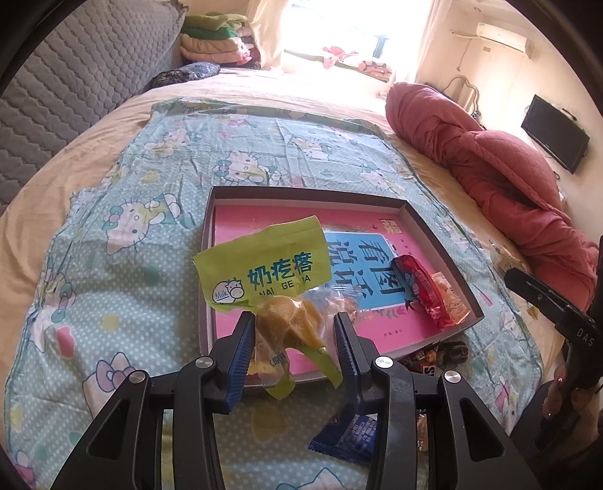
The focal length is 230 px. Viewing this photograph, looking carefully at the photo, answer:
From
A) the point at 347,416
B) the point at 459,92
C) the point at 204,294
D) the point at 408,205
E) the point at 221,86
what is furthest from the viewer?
the point at 459,92

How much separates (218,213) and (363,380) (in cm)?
24.7

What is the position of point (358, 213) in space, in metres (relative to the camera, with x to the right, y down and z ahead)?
(0.091, -0.068, 0.335)

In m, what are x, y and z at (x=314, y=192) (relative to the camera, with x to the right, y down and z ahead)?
(0.023, -0.088, 0.302)

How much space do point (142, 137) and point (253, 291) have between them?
1.500 ft

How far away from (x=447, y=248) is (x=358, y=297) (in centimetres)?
24.7

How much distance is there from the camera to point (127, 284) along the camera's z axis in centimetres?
18.1

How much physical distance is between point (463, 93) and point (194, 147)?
151.90 inches

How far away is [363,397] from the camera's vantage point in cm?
6.4

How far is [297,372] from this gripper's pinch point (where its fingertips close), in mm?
64

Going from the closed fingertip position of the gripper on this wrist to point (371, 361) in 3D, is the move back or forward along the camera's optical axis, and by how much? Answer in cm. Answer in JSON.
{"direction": "back", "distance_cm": 5.2}

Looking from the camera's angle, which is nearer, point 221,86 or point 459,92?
point 221,86

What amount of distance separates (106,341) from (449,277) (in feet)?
1.278

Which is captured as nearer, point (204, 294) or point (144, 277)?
point (204, 294)

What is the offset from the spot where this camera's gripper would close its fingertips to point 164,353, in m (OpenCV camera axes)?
(-0.104, 0.040, 0.019)

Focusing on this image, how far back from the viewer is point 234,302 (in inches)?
4.73

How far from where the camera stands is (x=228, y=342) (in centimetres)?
9.0

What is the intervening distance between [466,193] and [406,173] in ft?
1.026

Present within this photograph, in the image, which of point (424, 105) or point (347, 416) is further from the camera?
point (424, 105)

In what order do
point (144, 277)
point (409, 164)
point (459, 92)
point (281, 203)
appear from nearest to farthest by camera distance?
point (144, 277)
point (281, 203)
point (409, 164)
point (459, 92)

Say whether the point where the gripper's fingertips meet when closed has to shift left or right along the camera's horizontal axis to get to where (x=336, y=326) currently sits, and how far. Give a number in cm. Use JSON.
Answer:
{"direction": "right", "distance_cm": 2.0}

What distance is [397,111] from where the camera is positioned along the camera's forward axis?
0.665 m

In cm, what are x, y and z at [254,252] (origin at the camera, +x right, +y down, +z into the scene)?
(-2.3, -0.3, 12.4)

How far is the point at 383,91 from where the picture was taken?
2.285 metres

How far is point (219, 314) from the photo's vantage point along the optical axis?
182mm

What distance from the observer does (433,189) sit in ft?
1.668

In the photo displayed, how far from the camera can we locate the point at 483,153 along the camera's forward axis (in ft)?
1.639
